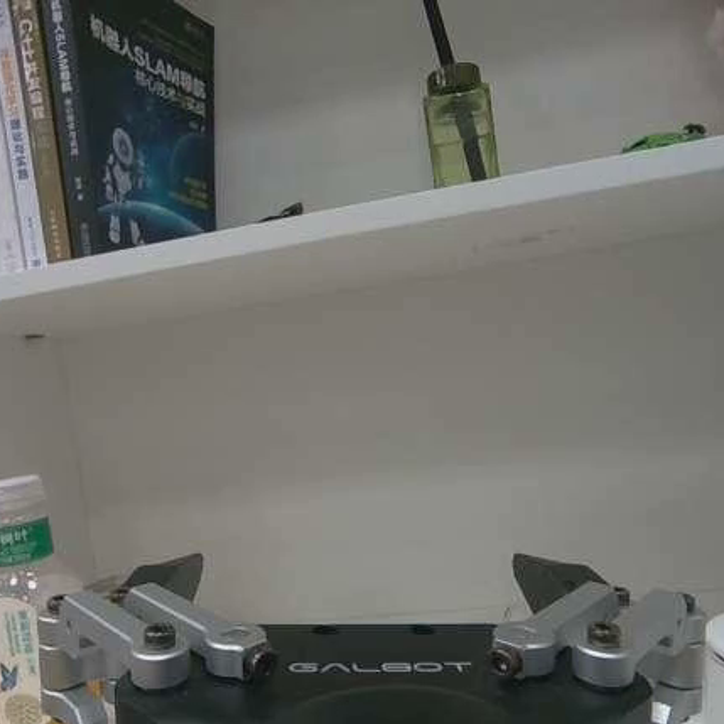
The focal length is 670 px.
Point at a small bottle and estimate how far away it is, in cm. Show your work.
Position in the image: (459, 113)
Opposite edges: (428, 127), (492, 120)
Size in pixels = sqrt((492 - 428)**2 + (127 - 120)**2) = 64 px
True size ~ 4.5 cm
Distance from the camera = focal length * true size / size in pixels = 670 * 4.5 / 64 = 47.1 cm
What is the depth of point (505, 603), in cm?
63.7
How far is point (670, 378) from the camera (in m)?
0.598
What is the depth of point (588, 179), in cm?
38.1
